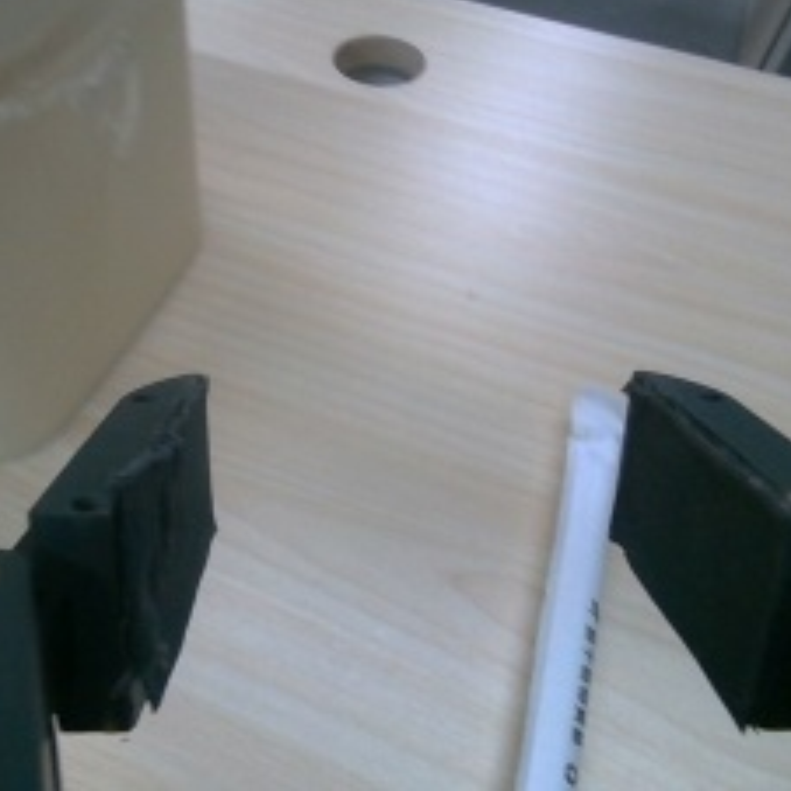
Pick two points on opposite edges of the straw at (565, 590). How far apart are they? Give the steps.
Real size: about 1.6 cm
Edge pixels: (545, 588), (601, 595)
Apparent size = sqrt((601 - 545)^2 + (595 - 588)^2) = 56 px
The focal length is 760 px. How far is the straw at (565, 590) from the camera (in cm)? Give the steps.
Distance from the camera = focal length * real size / apparent size = 760 * 1.6 / 56 = 21.7 cm
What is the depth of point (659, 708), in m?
0.218
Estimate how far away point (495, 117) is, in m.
0.382
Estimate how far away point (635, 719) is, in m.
0.216
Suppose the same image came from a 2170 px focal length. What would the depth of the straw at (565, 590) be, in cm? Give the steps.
Distance from the camera = focal length * real size / apparent size = 2170 * 1.6 / 56 = 62.0 cm
